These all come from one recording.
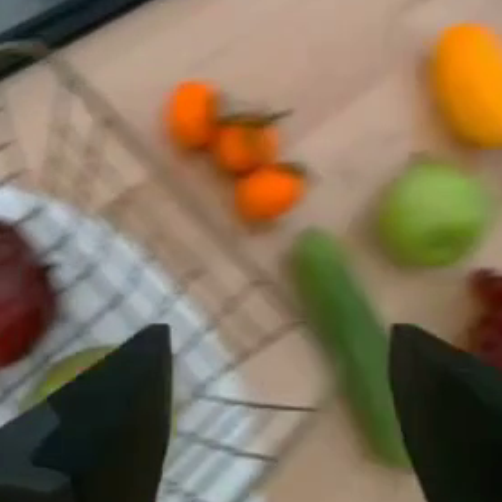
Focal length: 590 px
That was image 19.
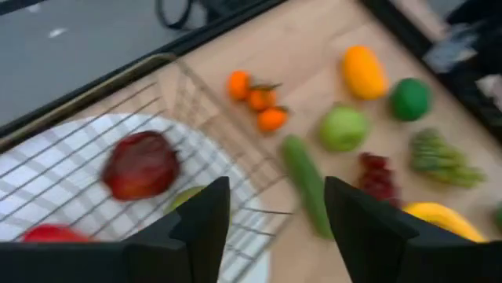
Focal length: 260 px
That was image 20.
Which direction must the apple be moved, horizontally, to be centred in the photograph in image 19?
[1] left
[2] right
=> 1
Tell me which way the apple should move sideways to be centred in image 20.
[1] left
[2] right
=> 1
